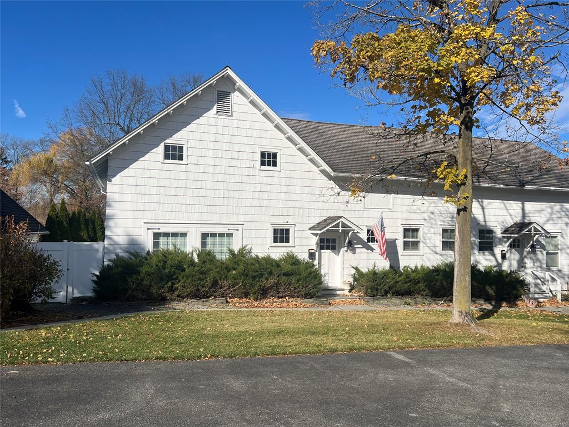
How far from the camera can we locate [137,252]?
1570 cm

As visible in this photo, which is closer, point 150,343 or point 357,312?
point 150,343

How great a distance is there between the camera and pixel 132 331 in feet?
34.0

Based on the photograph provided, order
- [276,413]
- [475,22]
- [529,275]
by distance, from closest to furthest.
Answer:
1. [276,413]
2. [475,22]
3. [529,275]

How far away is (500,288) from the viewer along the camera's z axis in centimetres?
1770

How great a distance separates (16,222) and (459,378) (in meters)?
15.2

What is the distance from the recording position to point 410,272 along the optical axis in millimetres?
17516

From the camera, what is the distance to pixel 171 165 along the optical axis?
1638 cm

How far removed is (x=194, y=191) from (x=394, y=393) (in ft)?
37.8

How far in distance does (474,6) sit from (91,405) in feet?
34.1

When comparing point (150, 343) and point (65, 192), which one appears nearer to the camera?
point (150, 343)

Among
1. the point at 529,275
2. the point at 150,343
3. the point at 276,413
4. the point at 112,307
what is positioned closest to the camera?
the point at 276,413

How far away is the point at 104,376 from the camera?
22.9ft

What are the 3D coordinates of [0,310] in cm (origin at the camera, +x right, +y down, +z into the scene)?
(-623, 212, 1073)

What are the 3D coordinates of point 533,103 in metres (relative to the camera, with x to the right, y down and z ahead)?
(5.75, -2.54, 11.30)

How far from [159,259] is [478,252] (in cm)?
1277

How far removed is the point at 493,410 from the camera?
19.6 ft

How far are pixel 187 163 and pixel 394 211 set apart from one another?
26.5 feet

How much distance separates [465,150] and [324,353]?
20.5 ft

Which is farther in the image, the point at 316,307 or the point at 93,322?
the point at 316,307

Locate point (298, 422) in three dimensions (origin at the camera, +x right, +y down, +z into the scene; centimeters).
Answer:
(15, 230, 538)

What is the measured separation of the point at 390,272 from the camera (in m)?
17.1

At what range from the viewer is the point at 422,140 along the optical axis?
72.4 feet
